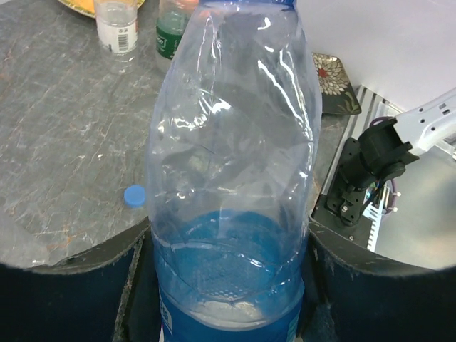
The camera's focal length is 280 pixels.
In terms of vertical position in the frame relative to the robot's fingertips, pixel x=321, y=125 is further up.
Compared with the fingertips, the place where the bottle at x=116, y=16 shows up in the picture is higher.
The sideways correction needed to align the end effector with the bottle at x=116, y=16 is 0.18m left.
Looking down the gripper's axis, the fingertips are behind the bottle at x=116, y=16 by 0.38m.
